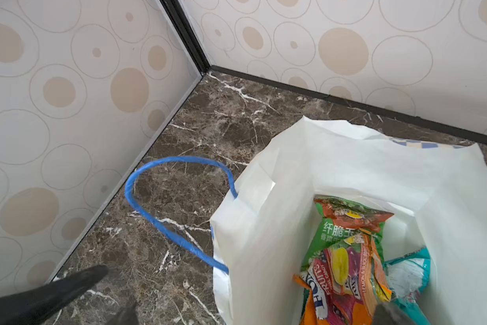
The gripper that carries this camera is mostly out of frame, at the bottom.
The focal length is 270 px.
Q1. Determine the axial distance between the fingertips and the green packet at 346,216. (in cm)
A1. 28.6 cm more.

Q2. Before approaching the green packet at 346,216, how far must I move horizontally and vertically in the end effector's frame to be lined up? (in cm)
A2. You'd move 14.0 cm to the right and 16.5 cm down.

